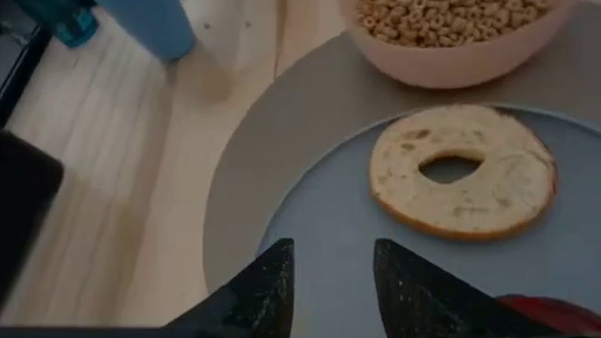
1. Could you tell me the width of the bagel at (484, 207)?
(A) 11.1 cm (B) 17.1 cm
A
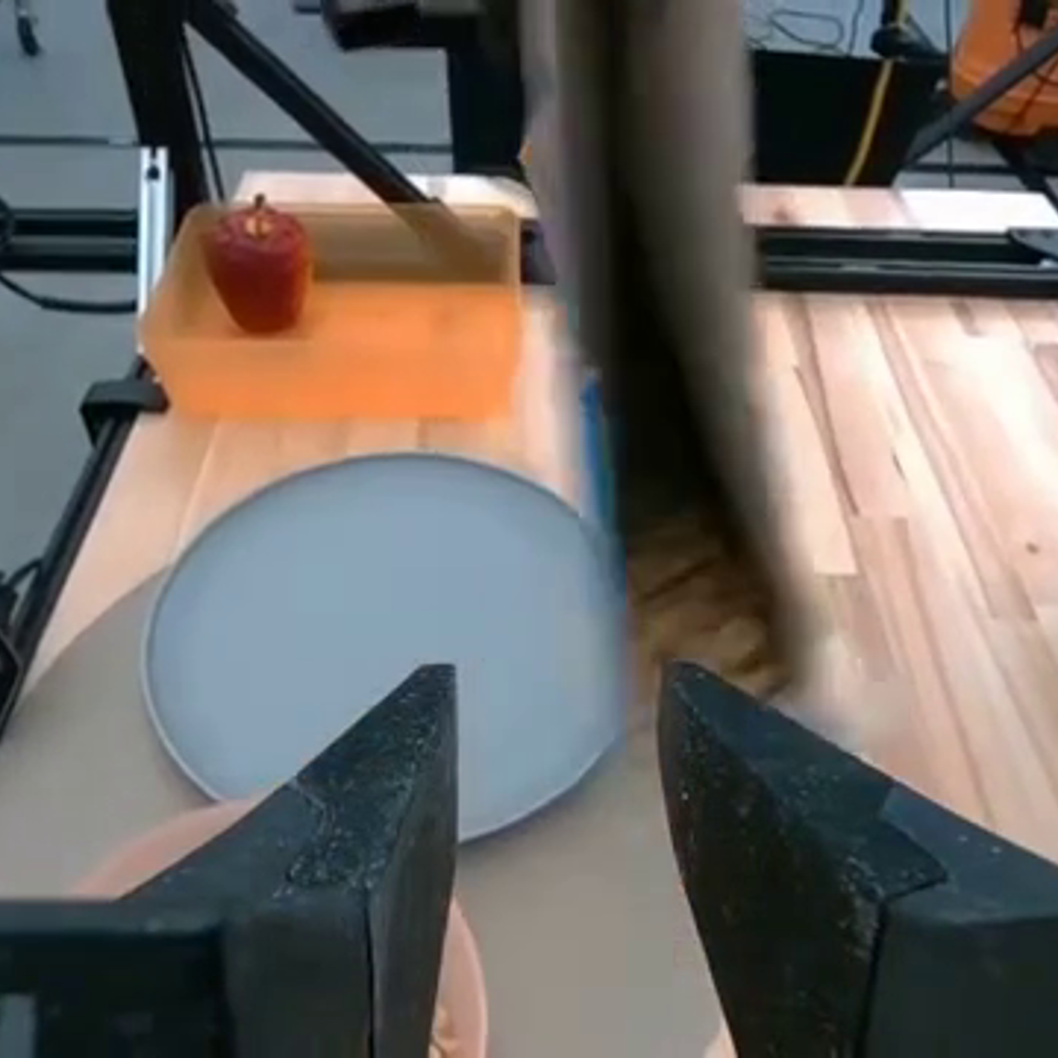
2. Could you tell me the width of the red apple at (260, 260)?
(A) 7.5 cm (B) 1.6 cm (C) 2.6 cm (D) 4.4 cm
A
